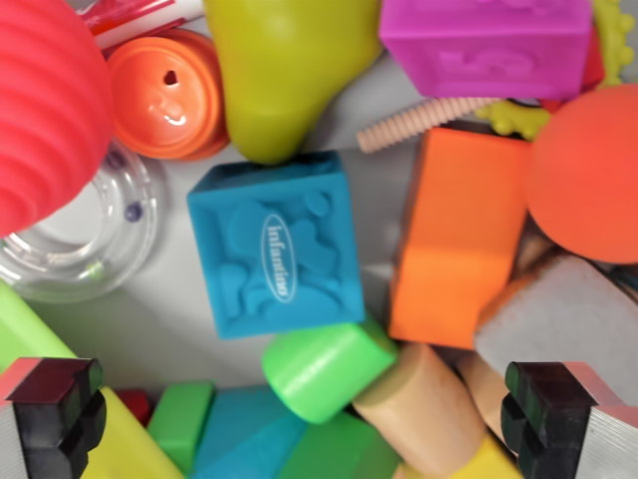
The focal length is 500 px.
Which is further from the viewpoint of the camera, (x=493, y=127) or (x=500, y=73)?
(x=493, y=127)

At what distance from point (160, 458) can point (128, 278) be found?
78 millimetres

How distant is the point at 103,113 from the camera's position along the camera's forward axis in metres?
0.16

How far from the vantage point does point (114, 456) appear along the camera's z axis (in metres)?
0.18

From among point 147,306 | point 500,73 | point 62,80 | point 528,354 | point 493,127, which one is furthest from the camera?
point 147,306

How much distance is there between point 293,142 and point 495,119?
0.270 feet

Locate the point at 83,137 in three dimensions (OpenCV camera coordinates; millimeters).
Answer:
(-71, -30, 149)

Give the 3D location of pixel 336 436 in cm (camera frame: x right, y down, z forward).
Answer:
(0.4, 8.5, 22.1)

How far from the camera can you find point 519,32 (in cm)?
13.2

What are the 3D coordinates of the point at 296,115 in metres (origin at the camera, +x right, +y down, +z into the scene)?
(-0.011, -0.044, 0.177)

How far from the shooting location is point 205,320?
0.23 meters

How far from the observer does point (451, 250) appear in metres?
0.21

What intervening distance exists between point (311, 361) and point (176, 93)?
0.368ft

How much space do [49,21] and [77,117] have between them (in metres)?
0.03

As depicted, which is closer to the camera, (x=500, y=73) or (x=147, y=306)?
(x=500, y=73)

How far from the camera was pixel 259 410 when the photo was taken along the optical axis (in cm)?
22.8

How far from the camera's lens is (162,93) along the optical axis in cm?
17.9

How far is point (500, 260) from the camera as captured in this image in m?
0.21

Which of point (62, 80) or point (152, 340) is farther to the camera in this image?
point (152, 340)

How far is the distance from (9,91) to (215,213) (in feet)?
0.21

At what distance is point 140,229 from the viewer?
0.706ft

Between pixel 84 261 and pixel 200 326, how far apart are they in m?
0.06

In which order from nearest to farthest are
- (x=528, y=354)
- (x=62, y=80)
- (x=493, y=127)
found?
(x=62, y=80) < (x=528, y=354) < (x=493, y=127)
